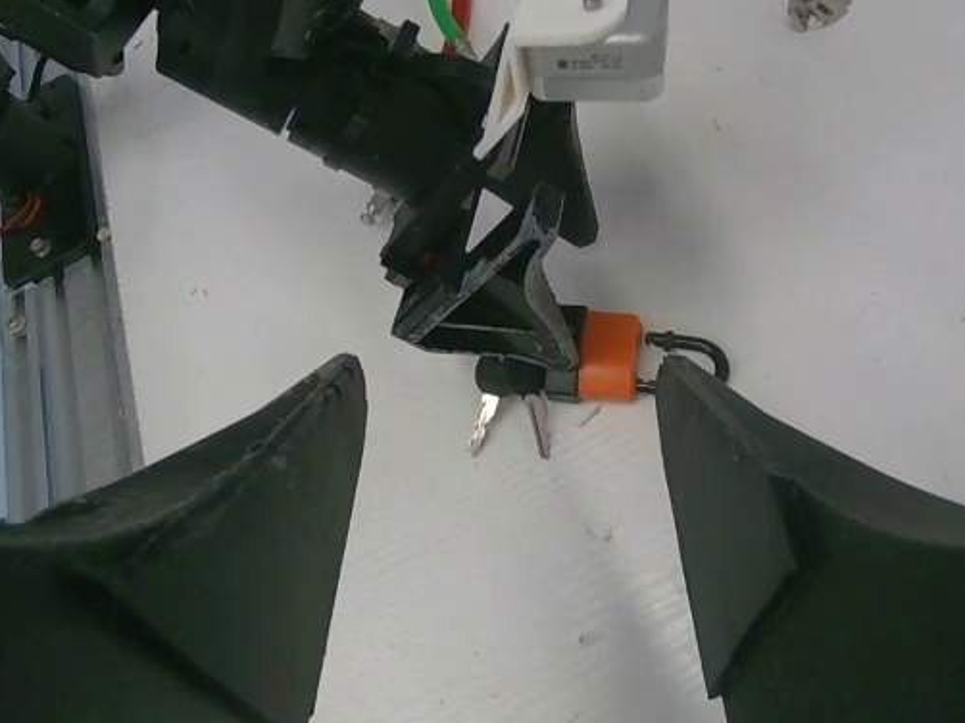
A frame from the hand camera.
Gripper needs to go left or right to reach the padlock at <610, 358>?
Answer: right
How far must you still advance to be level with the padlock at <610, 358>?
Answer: 4.4 in
